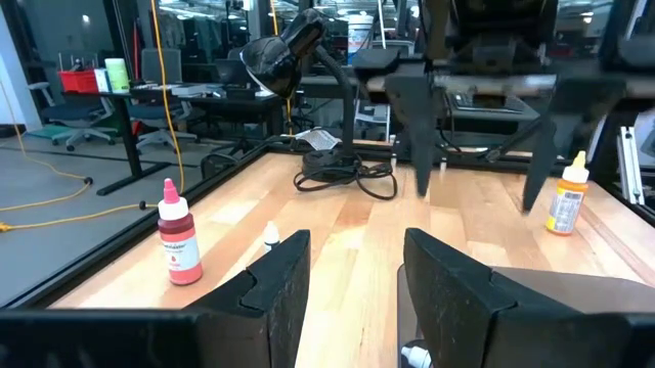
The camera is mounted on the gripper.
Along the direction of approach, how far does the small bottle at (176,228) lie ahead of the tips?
Approx. 0.208 m.
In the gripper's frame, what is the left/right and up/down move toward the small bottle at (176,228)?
Left by 0.169 m; down by 0.100 m.
